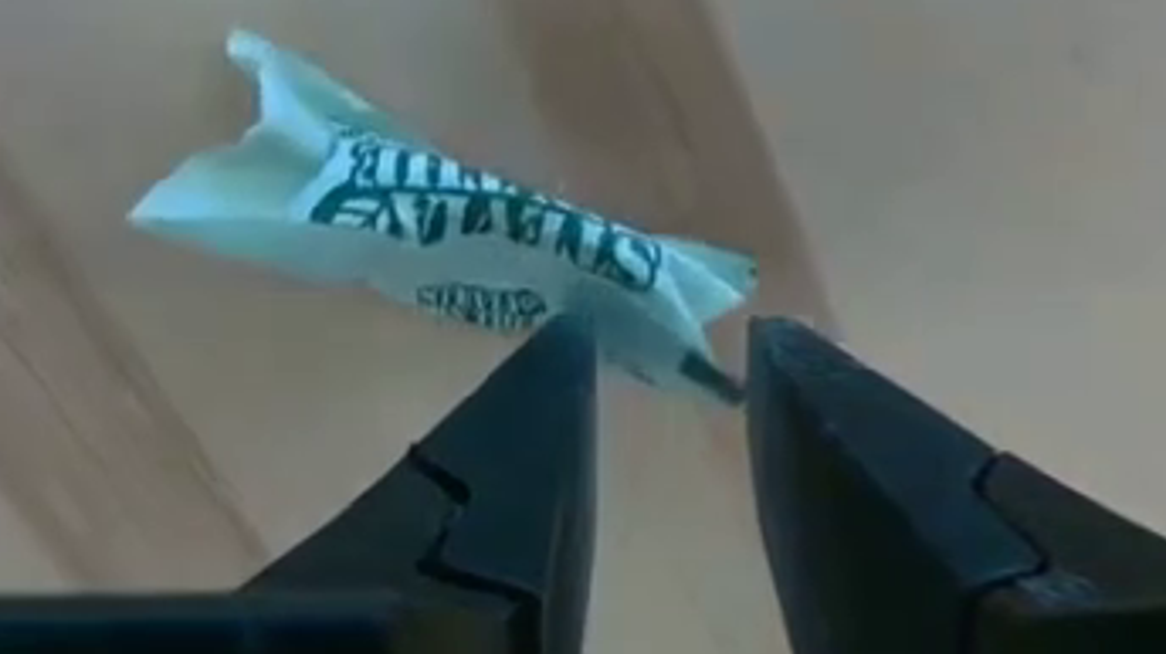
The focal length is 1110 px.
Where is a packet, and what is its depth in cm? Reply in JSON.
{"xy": [337, 188], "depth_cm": 11.0}
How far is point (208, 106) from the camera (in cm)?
11.2
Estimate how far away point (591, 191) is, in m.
0.114
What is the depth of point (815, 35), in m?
0.109
